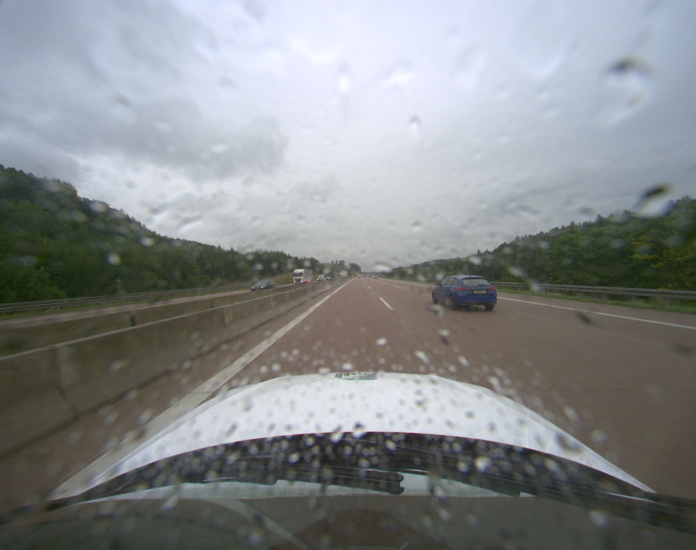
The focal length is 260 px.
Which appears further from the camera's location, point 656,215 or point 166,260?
point 166,260

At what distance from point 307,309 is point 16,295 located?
38.6 meters

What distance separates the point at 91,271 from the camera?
39122mm

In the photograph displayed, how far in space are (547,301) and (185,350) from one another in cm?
1578

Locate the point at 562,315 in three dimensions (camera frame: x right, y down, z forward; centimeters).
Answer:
(731, 146, 906)

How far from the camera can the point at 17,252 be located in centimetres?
3217

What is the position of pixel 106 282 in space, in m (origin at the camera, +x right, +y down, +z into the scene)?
(-35.82, 1.30, 37.83)

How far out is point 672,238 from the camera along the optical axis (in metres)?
34.2

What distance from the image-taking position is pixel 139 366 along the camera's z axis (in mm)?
3717

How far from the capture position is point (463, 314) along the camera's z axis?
32.1 feet

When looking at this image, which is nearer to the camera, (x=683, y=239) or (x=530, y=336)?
(x=530, y=336)

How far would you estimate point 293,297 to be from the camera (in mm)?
13099

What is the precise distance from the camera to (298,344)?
18.8ft

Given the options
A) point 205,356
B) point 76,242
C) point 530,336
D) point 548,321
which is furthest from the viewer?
point 76,242

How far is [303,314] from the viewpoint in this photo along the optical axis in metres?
10.2

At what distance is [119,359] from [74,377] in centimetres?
56

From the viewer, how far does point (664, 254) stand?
35.7m

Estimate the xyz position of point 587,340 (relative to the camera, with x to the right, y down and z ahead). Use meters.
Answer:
(5.20, 1.46, 5.76)

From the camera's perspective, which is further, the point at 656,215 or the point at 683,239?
the point at 656,215

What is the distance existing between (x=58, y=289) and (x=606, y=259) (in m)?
78.5

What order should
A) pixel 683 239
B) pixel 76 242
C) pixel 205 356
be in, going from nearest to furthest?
pixel 205 356
pixel 683 239
pixel 76 242

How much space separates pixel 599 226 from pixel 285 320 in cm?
5601

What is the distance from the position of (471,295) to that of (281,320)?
6.75m
